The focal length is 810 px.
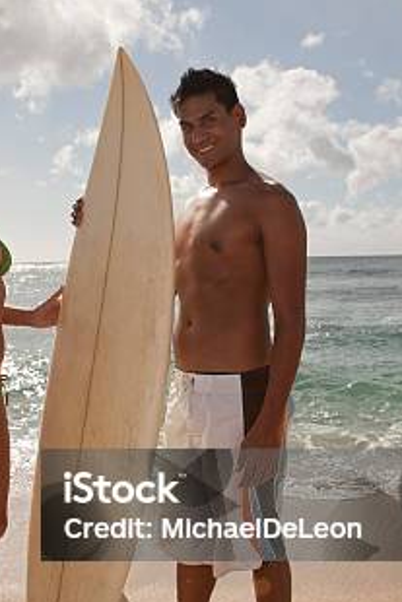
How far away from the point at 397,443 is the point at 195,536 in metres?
5.69

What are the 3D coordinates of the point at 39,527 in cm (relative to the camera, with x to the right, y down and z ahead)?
(-58, 81, 286)

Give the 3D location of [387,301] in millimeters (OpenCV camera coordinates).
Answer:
(5742, 33, 25603)

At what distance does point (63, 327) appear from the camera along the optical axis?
2951 mm

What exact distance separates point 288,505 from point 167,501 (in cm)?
305

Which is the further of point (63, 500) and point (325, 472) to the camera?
point (325, 472)

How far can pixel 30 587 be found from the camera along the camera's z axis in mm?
2824

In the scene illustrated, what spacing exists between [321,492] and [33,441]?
3.06 meters

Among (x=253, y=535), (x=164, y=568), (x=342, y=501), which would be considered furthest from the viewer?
(x=342, y=501)

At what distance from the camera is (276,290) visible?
2.71m

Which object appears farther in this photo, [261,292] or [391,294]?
[391,294]

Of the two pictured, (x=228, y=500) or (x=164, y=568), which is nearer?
(x=228, y=500)

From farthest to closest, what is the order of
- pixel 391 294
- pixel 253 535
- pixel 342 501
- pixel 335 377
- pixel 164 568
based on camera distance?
pixel 391 294, pixel 335 377, pixel 342 501, pixel 164 568, pixel 253 535

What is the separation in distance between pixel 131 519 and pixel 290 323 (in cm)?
86

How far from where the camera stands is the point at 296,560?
4532 millimetres

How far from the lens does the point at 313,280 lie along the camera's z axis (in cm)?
3768

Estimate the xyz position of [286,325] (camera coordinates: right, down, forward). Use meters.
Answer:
(0.28, 0.08, 2.70)

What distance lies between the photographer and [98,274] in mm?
2954

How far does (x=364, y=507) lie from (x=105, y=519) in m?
3.32

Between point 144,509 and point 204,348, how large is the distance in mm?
598

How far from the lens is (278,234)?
108 inches

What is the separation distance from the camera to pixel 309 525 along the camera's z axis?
5.32 meters

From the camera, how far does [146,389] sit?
9.11 feet
